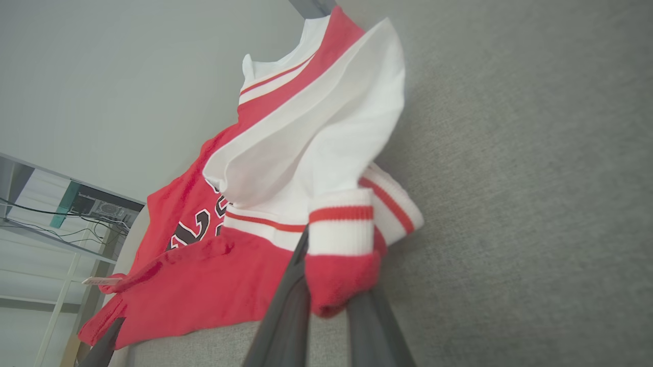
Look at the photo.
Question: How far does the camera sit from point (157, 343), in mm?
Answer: The camera is 232 mm from point (157, 343).

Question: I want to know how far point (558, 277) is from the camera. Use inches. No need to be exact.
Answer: Estimated at 3 in.

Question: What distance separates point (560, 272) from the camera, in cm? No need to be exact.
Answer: Point (560, 272) sits about 8 cm away.

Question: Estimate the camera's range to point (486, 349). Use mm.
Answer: That's 84 mm.

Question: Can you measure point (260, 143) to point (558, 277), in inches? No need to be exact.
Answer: approx 5 in

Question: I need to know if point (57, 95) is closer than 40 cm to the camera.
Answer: no

